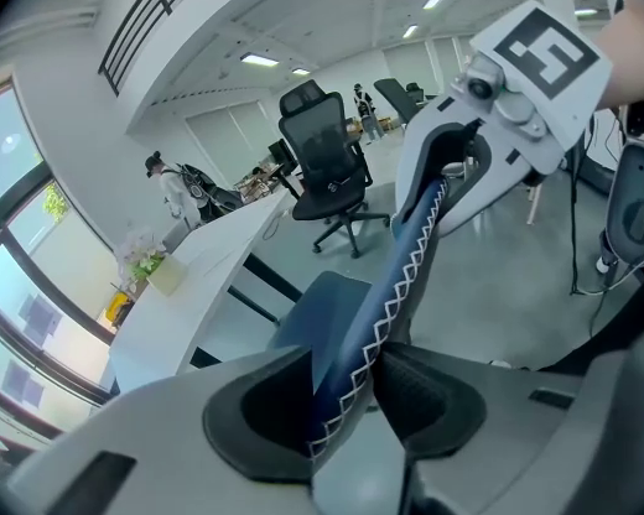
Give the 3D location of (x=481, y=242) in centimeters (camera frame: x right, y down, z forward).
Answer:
(99.3, -9.8, 93.1)

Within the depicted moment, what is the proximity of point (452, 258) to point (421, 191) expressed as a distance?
3.585ft

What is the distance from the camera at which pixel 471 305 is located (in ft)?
2.46

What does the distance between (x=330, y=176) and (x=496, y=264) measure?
123.6cm

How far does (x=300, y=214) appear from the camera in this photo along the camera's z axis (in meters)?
1.21

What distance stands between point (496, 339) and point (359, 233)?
1187 millimetres

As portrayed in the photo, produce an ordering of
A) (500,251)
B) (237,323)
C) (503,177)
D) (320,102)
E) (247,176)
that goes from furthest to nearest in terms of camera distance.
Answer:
(247,176) > (237,323) > (320,102) > (500,251) > (503,177)

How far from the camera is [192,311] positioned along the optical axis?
342mm

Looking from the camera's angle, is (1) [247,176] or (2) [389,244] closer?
(2) [389,244]

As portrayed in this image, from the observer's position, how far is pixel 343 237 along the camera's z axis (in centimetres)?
158.1

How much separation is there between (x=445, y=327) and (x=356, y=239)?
36.73 inches

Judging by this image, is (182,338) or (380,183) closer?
(182,338)

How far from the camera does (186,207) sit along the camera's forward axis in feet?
6.99

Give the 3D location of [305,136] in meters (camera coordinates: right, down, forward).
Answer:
(-0.138, -0.897, 1.252)

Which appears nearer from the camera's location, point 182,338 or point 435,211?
point 435,211

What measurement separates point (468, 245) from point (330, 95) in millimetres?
1374

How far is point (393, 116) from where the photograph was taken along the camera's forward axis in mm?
4115

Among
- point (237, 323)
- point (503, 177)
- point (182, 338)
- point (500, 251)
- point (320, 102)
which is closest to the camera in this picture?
point (503, 177)

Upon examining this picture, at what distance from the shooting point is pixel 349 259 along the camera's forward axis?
4.472 feet

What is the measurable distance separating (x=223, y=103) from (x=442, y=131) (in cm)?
579.6

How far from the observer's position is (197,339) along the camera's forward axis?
0.29 metres

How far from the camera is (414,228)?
112mm

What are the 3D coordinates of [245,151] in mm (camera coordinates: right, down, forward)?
(-2076, -2811, 4485)
